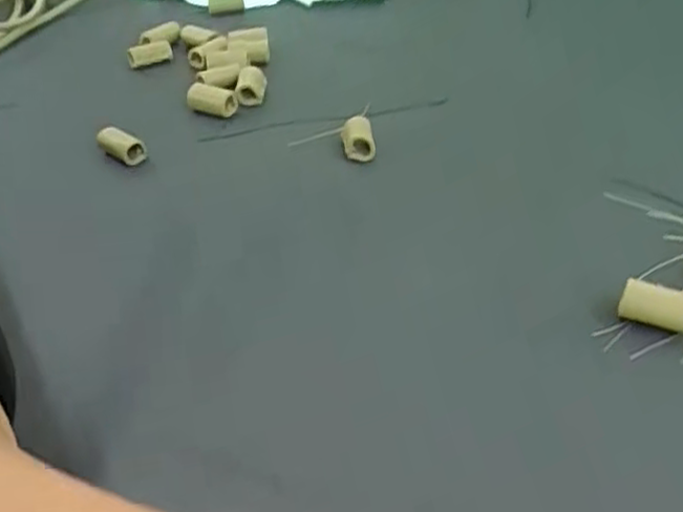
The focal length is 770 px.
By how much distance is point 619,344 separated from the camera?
0.733ft

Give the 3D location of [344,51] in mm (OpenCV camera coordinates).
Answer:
(2, -105, 397)

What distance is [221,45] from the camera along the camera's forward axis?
38.2 cm

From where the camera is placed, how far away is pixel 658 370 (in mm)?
214

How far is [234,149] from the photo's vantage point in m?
0.322

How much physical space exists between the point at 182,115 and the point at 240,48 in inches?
1.83

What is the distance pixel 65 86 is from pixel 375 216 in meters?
0.171

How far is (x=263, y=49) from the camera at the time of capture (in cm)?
37.9

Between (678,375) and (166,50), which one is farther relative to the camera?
(166,50)

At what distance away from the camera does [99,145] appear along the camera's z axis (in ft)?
1.053

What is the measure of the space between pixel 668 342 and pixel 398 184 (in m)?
0.124

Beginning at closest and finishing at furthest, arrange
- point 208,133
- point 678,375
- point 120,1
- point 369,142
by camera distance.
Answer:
point 678,375 → point 369,142 → point 208,133 → point 120,1

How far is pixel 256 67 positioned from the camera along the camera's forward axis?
0.367m

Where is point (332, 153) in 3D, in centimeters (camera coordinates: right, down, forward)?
(-0.4, -4.0, 30.3)

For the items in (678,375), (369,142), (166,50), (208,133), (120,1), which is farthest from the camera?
(120,1)

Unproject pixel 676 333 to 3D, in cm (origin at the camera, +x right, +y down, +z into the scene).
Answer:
(9.8, 2.2, 22.4)

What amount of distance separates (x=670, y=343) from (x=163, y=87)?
274 millimetres

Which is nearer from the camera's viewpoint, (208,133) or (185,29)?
(208,133)

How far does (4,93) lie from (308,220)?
18.4 centimetres

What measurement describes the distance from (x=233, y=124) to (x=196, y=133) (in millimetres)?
16

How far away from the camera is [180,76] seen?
387mm

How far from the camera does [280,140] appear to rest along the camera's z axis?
0.318 metres

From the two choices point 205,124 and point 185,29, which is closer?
point 205,124
